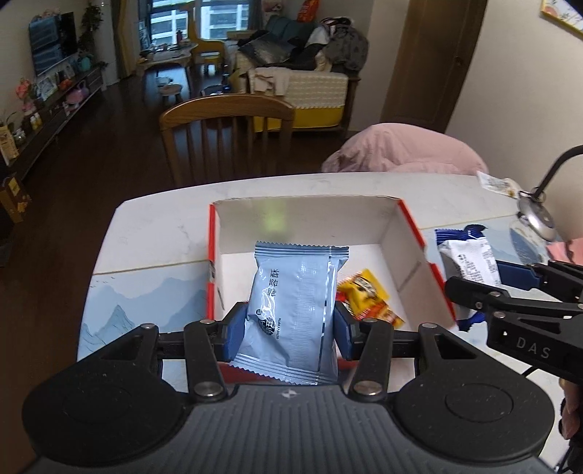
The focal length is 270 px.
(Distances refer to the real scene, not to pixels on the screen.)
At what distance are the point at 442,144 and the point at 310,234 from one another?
643 millimetres

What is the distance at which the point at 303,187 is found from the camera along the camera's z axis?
21.93 inches

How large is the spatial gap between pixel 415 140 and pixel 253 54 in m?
1.962

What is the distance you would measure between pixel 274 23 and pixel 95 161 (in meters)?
3.056

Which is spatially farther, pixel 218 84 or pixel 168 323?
pixel 218 84

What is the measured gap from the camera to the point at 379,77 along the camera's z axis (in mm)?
1817

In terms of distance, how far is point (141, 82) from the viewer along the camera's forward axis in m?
2.942

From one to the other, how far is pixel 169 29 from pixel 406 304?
500.0 cm

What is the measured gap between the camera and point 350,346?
0.339 feet

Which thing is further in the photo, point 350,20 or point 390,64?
point 390,64

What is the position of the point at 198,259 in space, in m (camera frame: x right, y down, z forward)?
(-0.144, 0.026, 0.422)

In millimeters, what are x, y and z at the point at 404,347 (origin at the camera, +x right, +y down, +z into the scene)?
(44, 39, 91)

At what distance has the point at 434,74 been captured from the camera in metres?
1.866

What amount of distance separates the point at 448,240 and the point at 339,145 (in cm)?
204.5

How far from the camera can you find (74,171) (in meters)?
1.715

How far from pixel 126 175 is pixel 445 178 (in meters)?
1.957

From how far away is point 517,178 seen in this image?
786mm

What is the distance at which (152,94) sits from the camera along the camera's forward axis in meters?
2.769

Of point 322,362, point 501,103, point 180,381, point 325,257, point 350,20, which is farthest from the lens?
point 350,20

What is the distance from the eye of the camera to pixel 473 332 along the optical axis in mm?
369

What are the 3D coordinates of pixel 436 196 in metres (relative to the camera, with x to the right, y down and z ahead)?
(0.364, -0.114, 0.596)

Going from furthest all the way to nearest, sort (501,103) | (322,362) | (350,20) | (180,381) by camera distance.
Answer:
(350,20)
(501,103)
(180,381)
(322,362)

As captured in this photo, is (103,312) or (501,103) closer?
(103,312)
